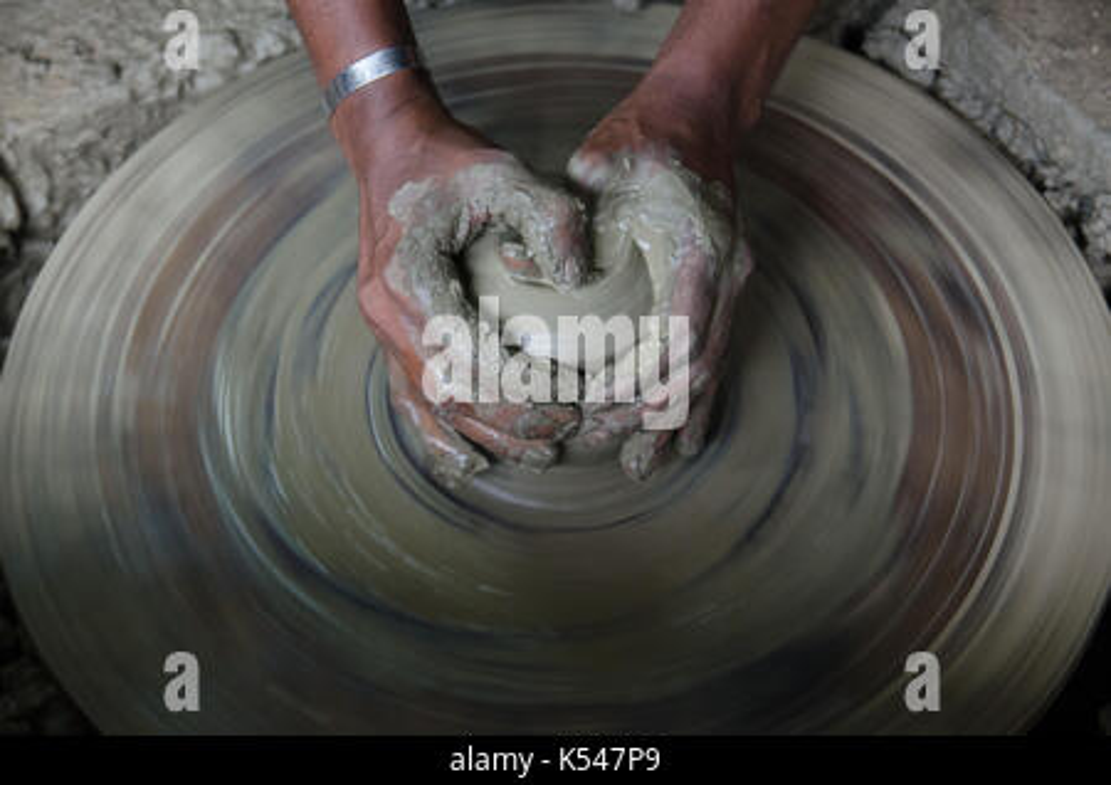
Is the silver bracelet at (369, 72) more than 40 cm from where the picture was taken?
yep

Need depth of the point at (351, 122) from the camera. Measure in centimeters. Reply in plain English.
The camera sees the point at (351, 122) at a depth of 82.8 cm.

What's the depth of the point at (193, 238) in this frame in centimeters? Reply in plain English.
From where the picture was taken, the point at (193, 238) is about 91.4 cm away.

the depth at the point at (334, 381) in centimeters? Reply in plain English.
The z-distance from the camera to the point at (334, 381) is 87.2 cm.

